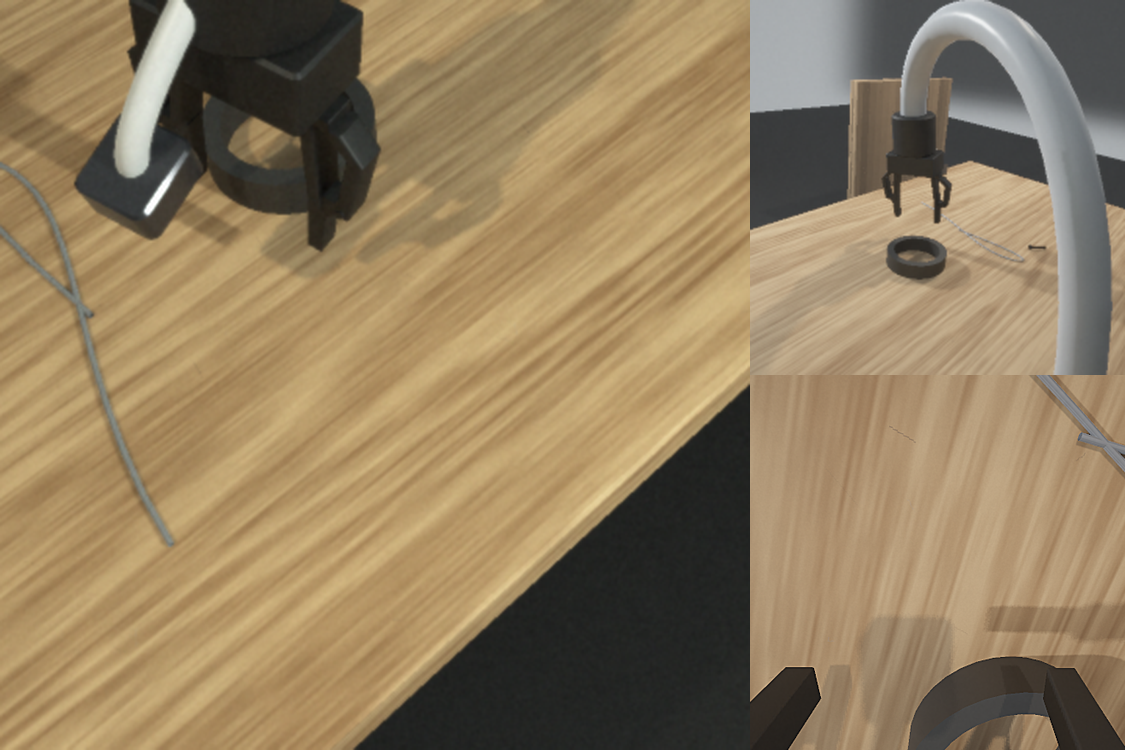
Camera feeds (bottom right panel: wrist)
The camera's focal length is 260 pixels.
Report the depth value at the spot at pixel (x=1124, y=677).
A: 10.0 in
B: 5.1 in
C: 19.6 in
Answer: B
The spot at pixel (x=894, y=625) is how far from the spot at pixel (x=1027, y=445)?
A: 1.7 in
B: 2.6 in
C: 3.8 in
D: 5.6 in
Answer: C
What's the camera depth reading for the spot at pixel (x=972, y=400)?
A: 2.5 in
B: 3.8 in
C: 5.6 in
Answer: B
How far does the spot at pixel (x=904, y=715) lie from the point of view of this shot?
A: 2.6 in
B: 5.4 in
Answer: B
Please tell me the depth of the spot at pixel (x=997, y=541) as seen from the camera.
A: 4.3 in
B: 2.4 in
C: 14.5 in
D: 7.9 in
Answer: A
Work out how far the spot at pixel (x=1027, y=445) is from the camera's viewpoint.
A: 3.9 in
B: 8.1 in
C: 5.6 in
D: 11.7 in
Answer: A
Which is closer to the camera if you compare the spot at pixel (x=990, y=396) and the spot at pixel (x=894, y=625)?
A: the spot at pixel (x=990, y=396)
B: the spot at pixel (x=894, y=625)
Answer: A
